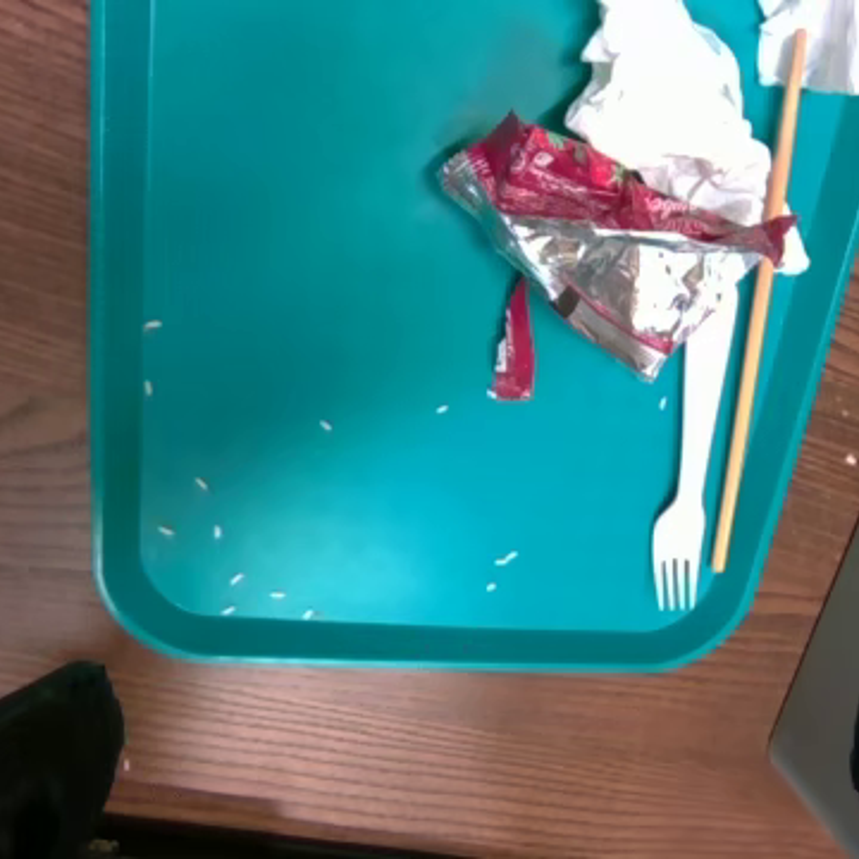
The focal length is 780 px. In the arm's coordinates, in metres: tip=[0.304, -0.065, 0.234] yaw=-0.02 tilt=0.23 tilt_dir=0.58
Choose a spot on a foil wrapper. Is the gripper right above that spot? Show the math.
Foil wrapper: at (669, 266)
Going straight down, the gripper lands at: (376, 328)
Offset right in the picture ~ 0.113 m
Offset up in the picture ~ 0.027 m
Picture right, in the arm's axes = (cos(yaw), sin(yaw)) = (cos(-0.02), sin(-0.02)) = (1.000, -0.020)
Picture up, in the arm's axes = (-sin(yaw), cos(yaw)) = (0.020, 1.000)
Move = offset right * picture right + offset up * picture up = 0.113 * (1.000, -0.020) + 0.027 * (0.020, 1.000) = (0.114, 0.025) m
Target = tip + move = (0.304, -0.065) + (0.114, 0.025) = (0.418, -0.040) m
Distance to move = sqrt(0.114**2 + 0.025**2) = 0.117 m
Lined up (within 0.02 m)? 0.117 >= 0.02, so no
